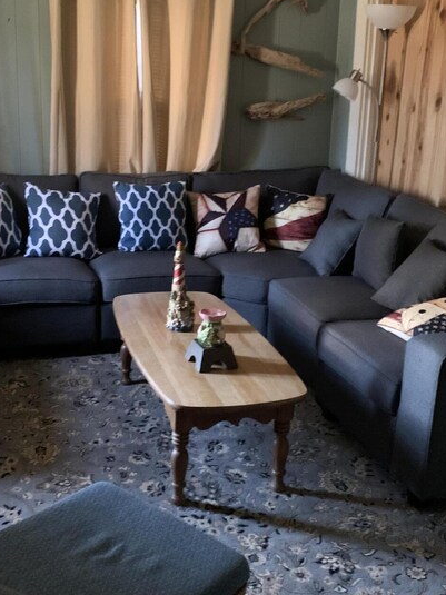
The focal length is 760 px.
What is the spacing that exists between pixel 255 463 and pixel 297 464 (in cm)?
16

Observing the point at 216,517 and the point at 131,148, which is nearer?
the point at 216,517

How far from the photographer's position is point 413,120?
4.24 m

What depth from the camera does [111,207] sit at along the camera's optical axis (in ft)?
14.1

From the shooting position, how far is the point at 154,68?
4.48m

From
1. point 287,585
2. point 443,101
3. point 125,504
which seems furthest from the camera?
point 443,101

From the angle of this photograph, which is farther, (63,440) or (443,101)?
(443,101)

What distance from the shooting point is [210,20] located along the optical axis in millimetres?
4521

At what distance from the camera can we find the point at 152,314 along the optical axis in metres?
3.28

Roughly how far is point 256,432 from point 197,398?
0.71m

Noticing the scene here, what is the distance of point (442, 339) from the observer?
2550 millimetres

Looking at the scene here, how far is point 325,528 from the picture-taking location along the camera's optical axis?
8.45 ft

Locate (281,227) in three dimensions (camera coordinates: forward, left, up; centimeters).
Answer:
(436, -34, 40)

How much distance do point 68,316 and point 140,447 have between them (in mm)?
990

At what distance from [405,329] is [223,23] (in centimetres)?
241

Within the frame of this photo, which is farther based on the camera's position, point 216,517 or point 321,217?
point 321,217

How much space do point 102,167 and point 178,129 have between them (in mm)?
510

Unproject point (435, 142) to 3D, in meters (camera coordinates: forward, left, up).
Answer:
(4.04, -1.13, 0.83)

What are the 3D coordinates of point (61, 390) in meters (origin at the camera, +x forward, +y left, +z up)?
(3.50, 0.74, -0.43)

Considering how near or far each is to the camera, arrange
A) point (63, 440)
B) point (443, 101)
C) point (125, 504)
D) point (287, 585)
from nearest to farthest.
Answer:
1. point (125, 504)
2. point (287, 585)
3. point (63, 440)
4. point (443, 101)

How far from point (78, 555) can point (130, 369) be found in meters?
1.88

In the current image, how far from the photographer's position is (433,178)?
409 cm

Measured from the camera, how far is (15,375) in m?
3.64
